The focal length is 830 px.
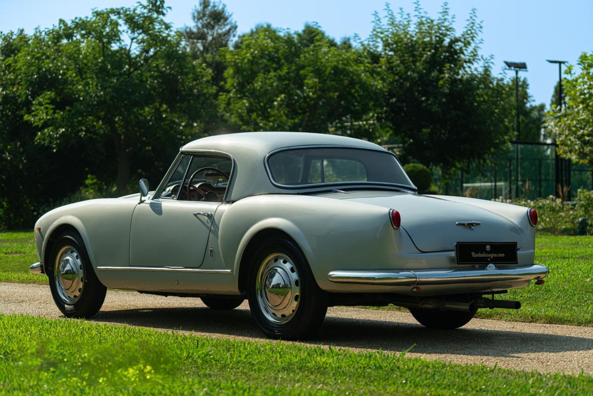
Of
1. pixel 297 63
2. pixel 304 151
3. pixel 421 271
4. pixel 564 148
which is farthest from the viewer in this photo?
pixel 297 63

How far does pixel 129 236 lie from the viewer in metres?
7.55

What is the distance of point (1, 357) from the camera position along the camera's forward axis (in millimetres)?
5062

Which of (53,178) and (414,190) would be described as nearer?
(414,190)

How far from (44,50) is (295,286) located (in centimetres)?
2707

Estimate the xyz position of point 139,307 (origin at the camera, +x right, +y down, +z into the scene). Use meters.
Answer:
(-1.69, 1.17, 8.97)

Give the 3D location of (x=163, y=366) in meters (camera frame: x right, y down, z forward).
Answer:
(-0.73, 0.92, 4.55)

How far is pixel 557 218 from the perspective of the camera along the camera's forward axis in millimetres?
24750

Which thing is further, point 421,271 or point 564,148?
point 564,148

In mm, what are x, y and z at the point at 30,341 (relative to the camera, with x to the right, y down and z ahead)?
(-1756, 951, 5504)

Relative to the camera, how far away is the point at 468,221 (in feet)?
19.8

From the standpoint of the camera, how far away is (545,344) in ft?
20.3

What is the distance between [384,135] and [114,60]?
11.6 metres

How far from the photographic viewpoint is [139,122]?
97.2 feet

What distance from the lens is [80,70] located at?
97.2 ft

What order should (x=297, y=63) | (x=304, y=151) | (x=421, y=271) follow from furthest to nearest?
(x=297, y=63) → (x=304, y=151) → (x=421, y=271)

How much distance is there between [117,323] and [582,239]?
15.6 m

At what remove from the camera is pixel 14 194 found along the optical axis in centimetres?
3231

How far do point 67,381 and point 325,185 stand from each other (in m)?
3.04

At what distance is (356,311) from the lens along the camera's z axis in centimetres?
881

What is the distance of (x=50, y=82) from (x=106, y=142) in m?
3.00

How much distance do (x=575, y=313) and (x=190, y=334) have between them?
12.6 feet

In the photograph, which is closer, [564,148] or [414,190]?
[414,190]
